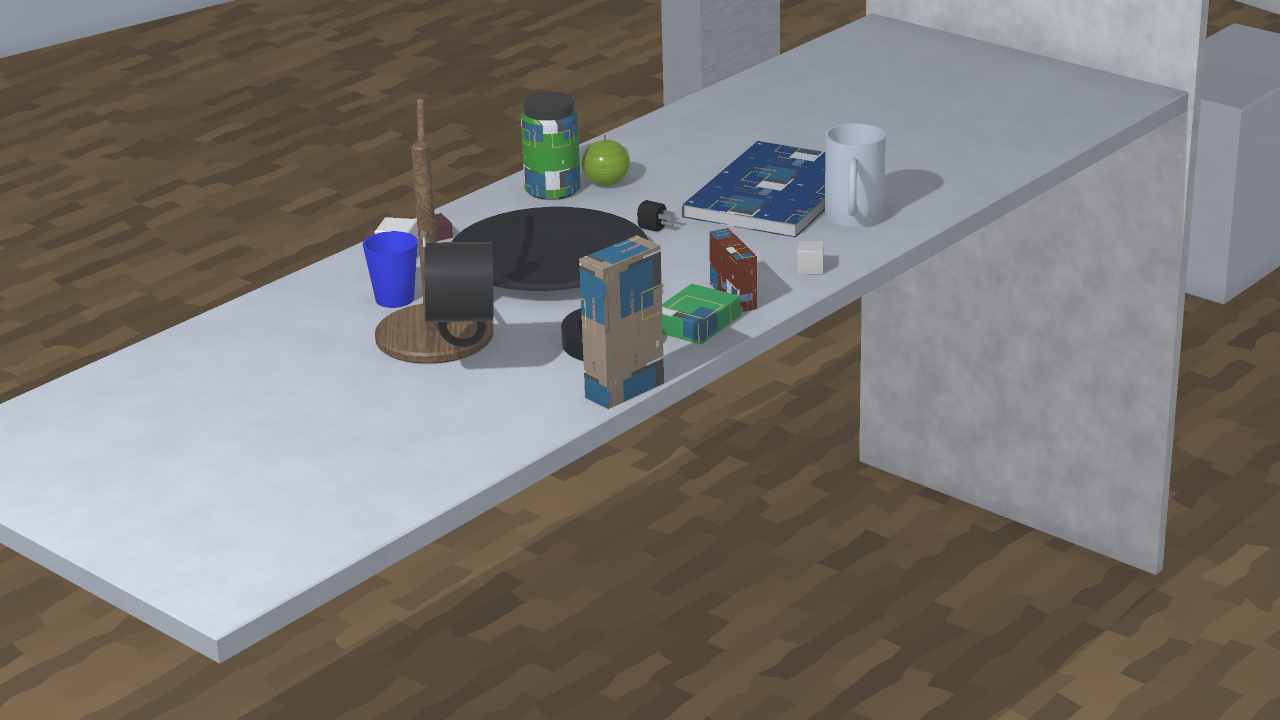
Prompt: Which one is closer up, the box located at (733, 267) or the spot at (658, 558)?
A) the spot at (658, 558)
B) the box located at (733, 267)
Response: B

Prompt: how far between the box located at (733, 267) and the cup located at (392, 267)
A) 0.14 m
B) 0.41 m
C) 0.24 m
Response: B

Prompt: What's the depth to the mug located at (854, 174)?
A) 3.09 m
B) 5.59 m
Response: A

